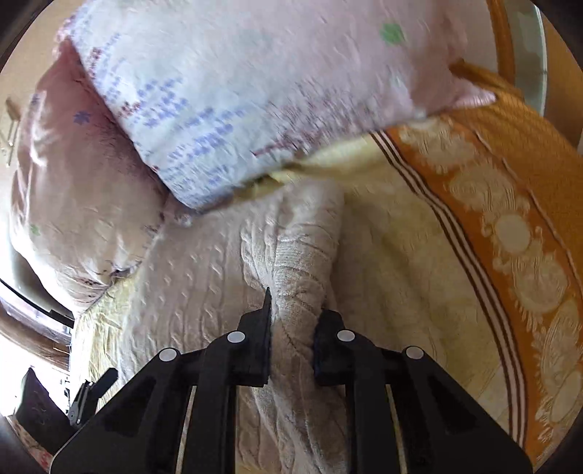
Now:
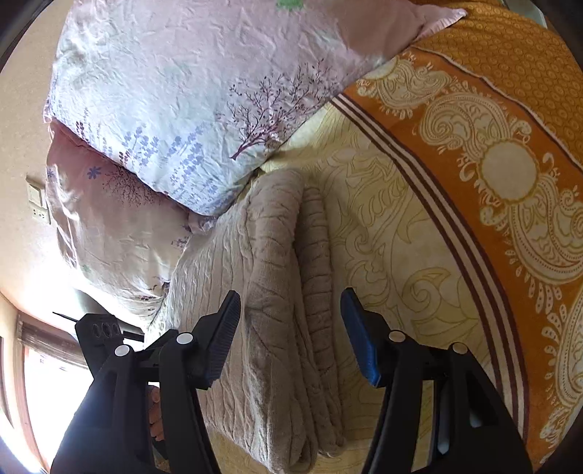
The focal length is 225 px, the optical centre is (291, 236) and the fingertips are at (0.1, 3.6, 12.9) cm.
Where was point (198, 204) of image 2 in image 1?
[188, 192]
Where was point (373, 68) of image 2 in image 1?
[414, 119]
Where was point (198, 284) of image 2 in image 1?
[196, 278]
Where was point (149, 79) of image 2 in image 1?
[220, 32]
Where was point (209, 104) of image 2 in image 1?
[268, 88]
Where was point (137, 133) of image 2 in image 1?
[165, 86]
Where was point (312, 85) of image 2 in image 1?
[365, 114]
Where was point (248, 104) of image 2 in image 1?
[303, 106]
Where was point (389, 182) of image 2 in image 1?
[426, 223]
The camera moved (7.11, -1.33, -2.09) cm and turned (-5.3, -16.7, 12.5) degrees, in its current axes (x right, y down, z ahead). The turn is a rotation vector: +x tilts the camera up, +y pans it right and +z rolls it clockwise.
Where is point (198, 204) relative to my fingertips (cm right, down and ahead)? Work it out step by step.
Same point in image 1: (188, 192)
Lens distortion: small
Without the rotation = (188, 192) rotated by (5.3, 16.7, -12.5) degrees = (250, 190)
Shift in x = 250 - 198 = 52 px
Pixels from centre = 250 - 291 = -41 px
Depth = (focal length * move right - pixels from centre * move ahead) / shift = (225 * 7.11 - (-41) * (-2.09)) / 52 = (1599.75 - 85.69) / 52 = 1514.06 / 52 = 29.1 cm
Right of the camera ≈ -13.0 cm
Down from the camera ≈ -4.4 cm
Offset = (right, down, depth) - fingertips = (-13.0, -4.4, 29.1) - (0.1, 3.6, 12.9) = (-13.1, -8.0, 16.2) cm
Between the fingers? no
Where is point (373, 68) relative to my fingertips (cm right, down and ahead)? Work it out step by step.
Same point in image 1: (414, 119)
Lens distortion: too large to triangulate
Depth ≈ 15.6 cm
Right of the camera ≈ 7.6 cm
Down from the camera ≈ -15.6 cm
Offset = (right, down, depth) - fingertips = (7.6, -15.6, 15.6) - (0.1, 3.6, 12.9) = (7.5, -19.2, 2.7) cm
Between the fingers? no
